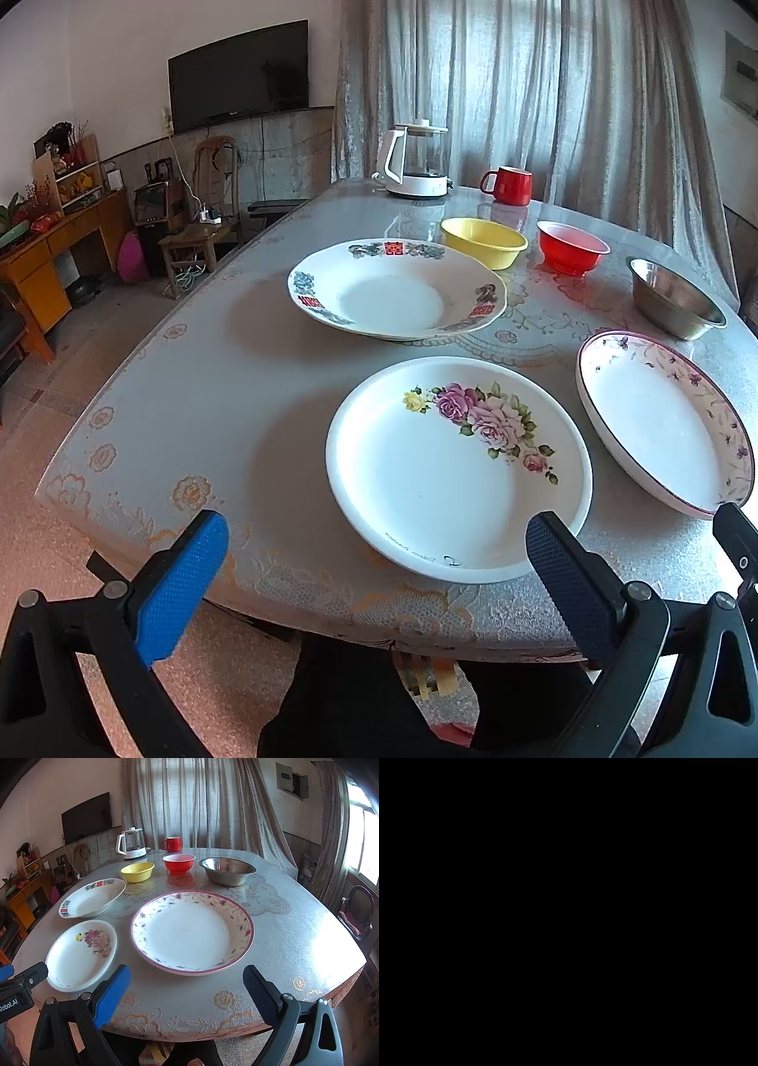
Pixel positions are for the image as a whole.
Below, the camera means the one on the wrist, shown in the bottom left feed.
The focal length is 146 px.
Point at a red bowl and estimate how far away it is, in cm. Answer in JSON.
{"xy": [179, 863], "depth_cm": 43.6}
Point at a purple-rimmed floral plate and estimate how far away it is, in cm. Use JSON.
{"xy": [192, 932], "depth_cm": 24.9}
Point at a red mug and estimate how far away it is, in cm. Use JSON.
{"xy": [172, 844], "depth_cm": 73.4}
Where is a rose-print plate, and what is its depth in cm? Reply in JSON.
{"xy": [80, 955], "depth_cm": 20.3}
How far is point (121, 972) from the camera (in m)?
0.09
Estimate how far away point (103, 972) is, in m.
0.16
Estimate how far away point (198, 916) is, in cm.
28.1
